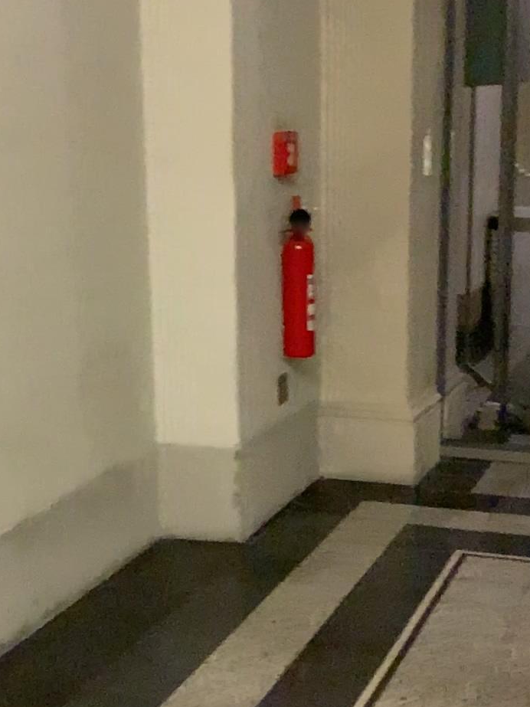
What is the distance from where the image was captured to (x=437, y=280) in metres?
4.70

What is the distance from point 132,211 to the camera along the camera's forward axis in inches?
143

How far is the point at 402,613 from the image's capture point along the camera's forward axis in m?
3.24

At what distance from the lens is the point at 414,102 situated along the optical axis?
14.3 feet

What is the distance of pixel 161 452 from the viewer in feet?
12.4

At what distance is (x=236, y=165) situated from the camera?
3.66m

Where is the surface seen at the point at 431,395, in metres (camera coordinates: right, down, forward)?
(0.61, 0.16, 4.52)

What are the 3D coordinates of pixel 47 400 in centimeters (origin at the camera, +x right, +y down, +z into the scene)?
(-58, 13, 318)

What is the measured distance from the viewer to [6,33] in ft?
9.55

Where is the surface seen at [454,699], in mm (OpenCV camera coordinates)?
(423, 774, 2723)

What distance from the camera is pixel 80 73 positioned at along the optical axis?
328 cm

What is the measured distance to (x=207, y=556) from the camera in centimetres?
371
